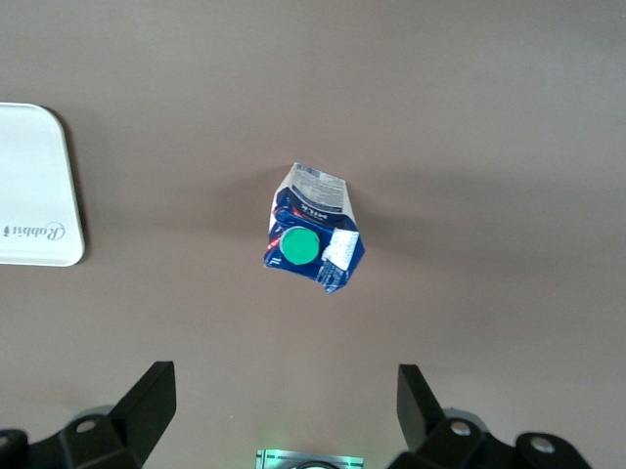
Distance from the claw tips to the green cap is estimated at 16.9 centimetres.
